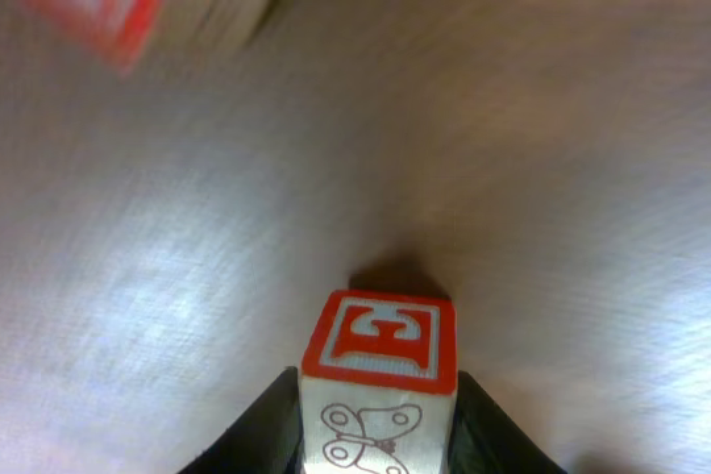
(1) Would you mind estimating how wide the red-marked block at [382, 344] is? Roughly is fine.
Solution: 1 inch
